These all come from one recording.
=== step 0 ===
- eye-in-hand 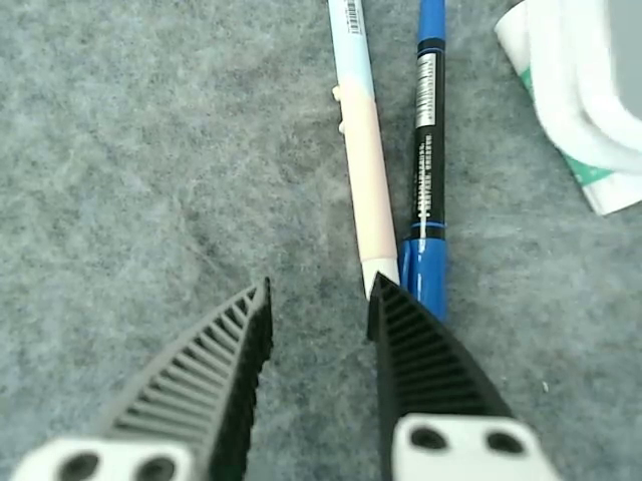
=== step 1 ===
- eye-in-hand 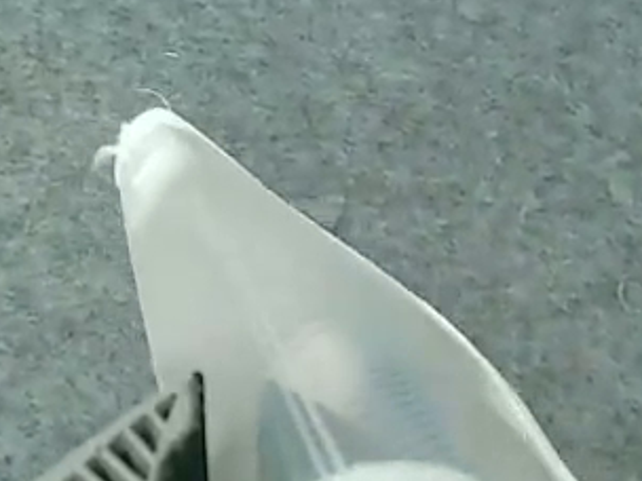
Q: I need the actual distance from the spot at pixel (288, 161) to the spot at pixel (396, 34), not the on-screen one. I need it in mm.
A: About 73 millimetres apart.
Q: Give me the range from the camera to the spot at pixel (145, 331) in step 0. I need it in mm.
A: It's roughly 157 millimetres from the lens.
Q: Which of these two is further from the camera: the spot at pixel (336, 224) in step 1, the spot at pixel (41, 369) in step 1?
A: The spot at pixel (336, 224) in step 1 is farther.
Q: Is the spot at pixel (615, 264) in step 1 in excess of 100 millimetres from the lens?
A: yes
